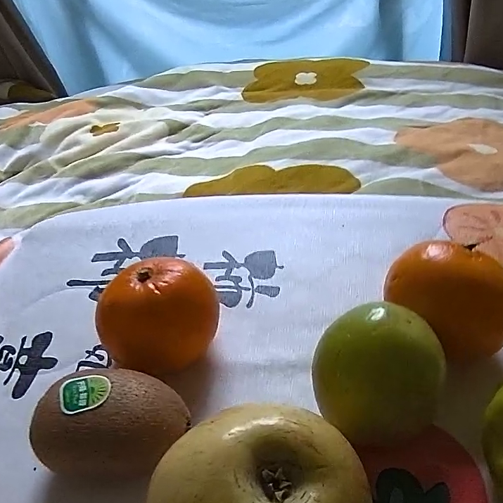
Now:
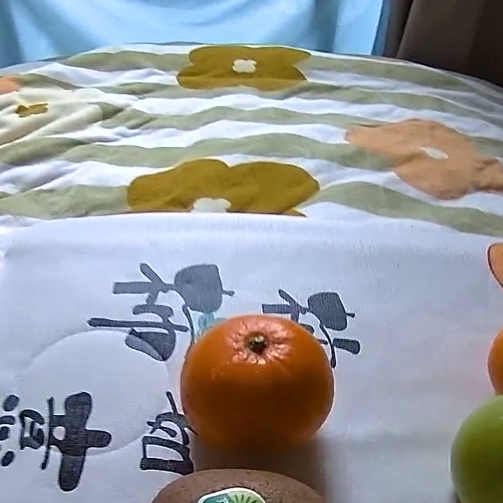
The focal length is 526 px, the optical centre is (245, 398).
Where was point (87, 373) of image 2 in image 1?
[55, 319]
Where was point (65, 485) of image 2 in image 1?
[16, 394]
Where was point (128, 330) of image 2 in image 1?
[94, 288]
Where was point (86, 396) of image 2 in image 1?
[49, 334]
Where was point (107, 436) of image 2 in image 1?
[54, 361]
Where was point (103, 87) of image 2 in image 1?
[172, 105]
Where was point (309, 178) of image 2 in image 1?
[351, 177]
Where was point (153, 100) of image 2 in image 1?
[218, 116]
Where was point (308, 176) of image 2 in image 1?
[350, 176]
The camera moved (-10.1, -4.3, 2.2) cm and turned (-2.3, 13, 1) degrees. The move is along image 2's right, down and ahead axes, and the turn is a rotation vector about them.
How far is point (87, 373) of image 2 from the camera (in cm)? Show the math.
Same point in image 1: (55, 319)
Lens distortion: too large to triangulate
Estimated depth ≈ 23.1 cm
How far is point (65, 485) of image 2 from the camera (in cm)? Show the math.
Same point in image 1: (16, 394)
Lens distortion: too large to triangulate
Estimated depth ≈ 19.7 cm
